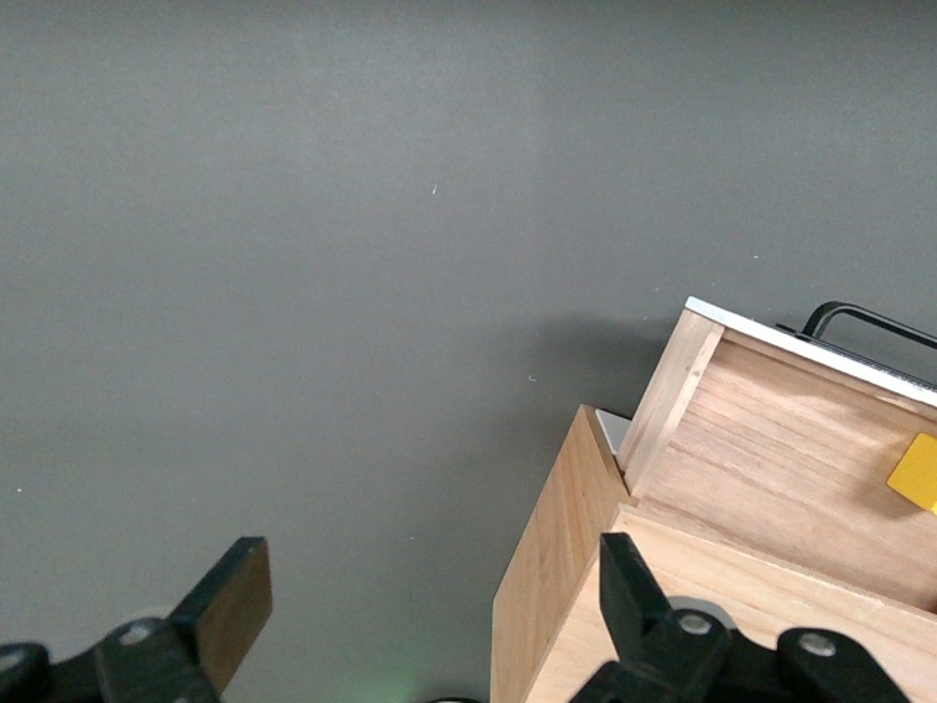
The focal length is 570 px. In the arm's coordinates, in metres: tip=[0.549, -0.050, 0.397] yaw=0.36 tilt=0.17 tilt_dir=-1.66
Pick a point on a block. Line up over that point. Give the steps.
Block: at (912, 476)
Spot straight below the gripper: (492, 323)
Gap right in the image ≈ 0.320 m
Gap up in the image ≈ -0.092 m
Image right, in the arm's axes = (cos(yaw), sin(yaw)) = (cos(0.36), sin(0.36)) = (0.936, 0.352)
Image up, in the arm's axes = (-sin(yaw), cos(yaw)) = (-0.352, 0.936)
Move = gap right × image right + gap up × image up = 0.320 × (0.936, 0.352) + (-0.092) × (-0.352, 0.936) = (0.332, 0.027) m
Target = tip + move = (0.549, -0.050) + (0.332, 0.027) = (0.881, -0.023) m
Length of the move = √(0.332² + 0.027²) = 0.333 m
Lined up already (within 0.02 m)? 0.333 ≥ 0.02, so no
